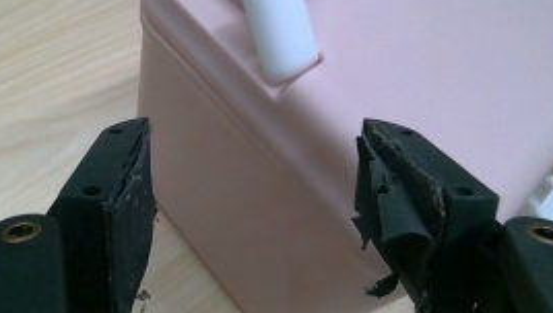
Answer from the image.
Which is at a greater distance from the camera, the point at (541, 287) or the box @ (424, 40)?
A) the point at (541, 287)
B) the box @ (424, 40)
B
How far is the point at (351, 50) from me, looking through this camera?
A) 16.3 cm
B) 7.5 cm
A
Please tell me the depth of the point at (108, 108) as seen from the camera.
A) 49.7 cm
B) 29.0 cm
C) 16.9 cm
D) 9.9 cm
B
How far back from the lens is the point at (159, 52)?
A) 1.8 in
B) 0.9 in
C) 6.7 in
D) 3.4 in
C
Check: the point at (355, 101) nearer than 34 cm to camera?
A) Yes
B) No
A
